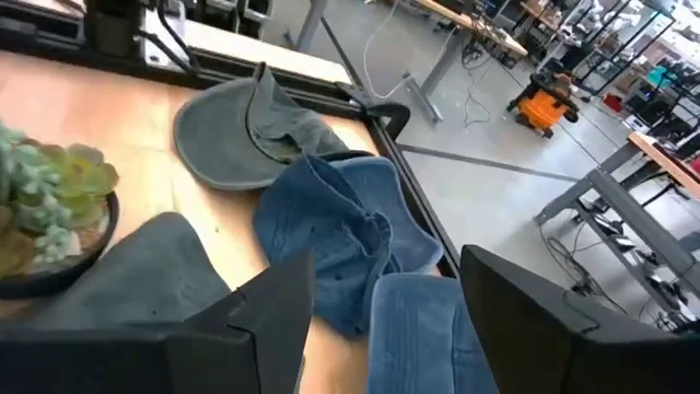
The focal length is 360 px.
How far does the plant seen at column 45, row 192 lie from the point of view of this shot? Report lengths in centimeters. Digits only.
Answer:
20.8
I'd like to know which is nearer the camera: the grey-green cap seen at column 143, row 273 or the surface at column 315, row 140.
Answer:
grey-green cap seen at column 143, row 273
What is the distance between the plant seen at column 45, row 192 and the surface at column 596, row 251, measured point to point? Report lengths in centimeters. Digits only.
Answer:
329.0
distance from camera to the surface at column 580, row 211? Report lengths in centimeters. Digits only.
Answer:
252.3
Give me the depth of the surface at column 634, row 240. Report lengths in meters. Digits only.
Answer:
2.381
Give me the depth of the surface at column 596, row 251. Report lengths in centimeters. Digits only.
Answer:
271.8
